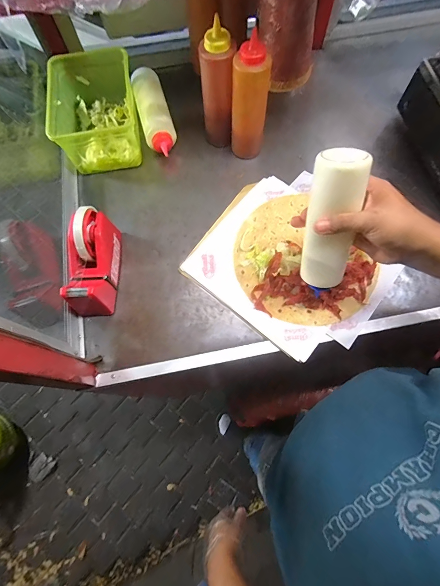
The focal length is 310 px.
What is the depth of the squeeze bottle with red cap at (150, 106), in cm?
62.4
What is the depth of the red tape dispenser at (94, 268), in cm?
48.8
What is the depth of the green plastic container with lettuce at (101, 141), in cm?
60.2
